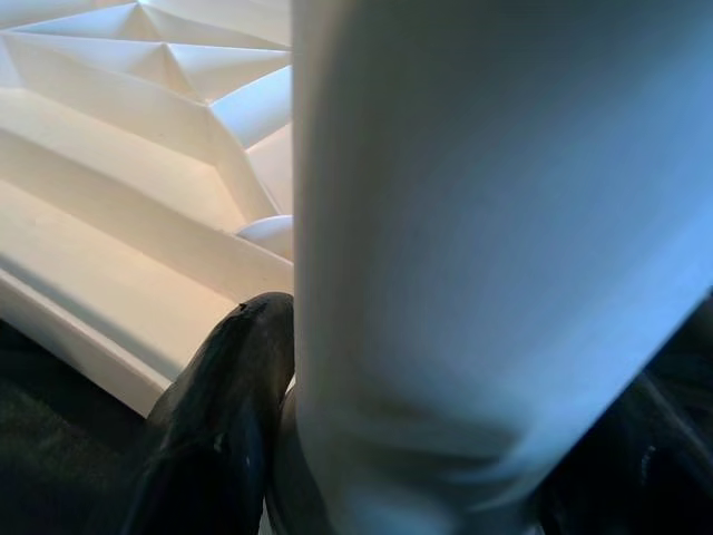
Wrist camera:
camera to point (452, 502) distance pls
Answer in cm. Roughly 6 cm from the viewpoint.
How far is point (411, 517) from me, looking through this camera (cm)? It's 6 cm away.
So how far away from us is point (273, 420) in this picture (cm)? The depth is 7 cm.
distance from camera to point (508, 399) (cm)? 5 cm from the camera.
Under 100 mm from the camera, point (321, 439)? yes
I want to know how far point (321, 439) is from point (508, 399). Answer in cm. approx 3 cm
